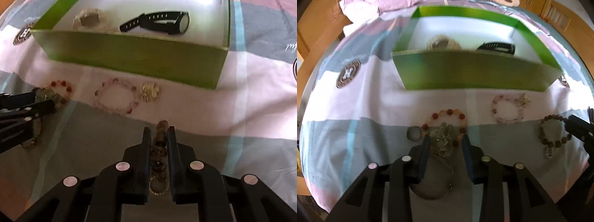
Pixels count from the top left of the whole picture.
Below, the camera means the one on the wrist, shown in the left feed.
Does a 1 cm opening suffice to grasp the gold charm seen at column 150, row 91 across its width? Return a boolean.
False

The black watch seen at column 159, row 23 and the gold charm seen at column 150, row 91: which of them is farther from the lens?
black watch

